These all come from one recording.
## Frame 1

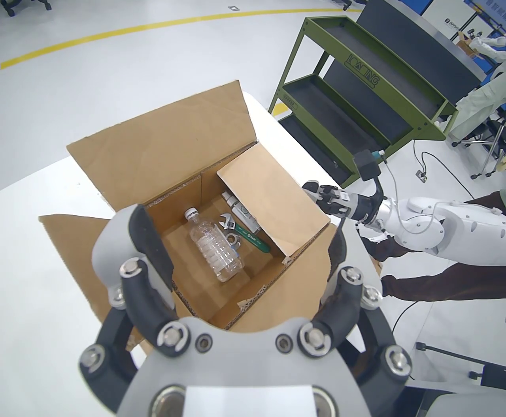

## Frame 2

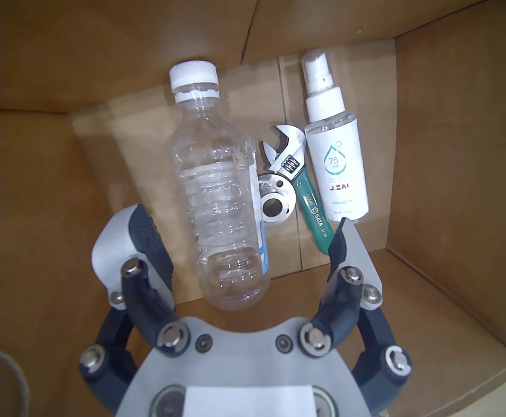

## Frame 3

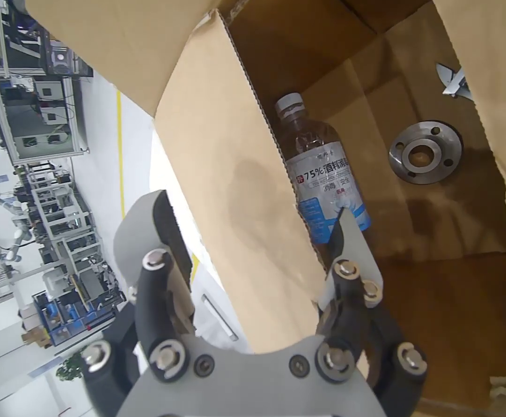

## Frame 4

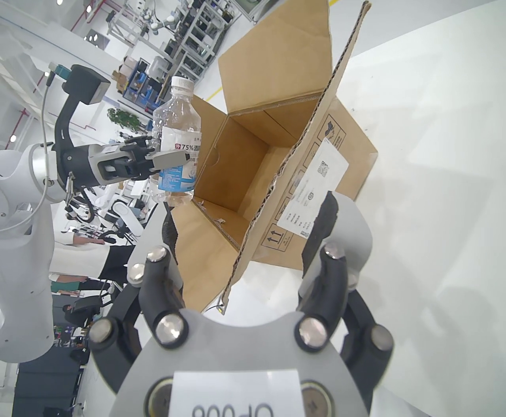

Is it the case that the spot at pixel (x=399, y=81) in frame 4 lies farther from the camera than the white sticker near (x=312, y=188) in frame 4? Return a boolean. True
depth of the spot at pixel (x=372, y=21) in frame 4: Around 1.19 m
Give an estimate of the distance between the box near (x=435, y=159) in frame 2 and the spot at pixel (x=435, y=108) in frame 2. Around 0.04 m
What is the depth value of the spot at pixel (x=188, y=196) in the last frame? Around 0.29 m
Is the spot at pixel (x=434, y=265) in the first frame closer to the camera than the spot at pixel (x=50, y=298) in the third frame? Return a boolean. True
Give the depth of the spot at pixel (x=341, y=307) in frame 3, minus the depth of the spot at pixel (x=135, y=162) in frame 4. -0.16 m
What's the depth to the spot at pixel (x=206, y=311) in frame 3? Around 2.06 m
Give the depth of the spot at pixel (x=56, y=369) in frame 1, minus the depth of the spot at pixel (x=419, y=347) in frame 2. 0.18 m
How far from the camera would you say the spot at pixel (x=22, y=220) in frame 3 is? Around 3.86 m
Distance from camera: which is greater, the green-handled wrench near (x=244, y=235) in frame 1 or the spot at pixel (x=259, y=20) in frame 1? The spot at pixel (x=259, y=20) in frame 1
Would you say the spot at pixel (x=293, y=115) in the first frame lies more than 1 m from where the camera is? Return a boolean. True
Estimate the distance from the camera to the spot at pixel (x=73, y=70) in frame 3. Around 2.14 m
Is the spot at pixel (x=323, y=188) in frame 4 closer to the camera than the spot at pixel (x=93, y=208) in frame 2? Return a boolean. False
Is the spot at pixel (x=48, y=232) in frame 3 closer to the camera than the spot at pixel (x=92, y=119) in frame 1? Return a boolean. False
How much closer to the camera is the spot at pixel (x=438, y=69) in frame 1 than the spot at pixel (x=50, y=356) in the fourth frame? 2.96 m
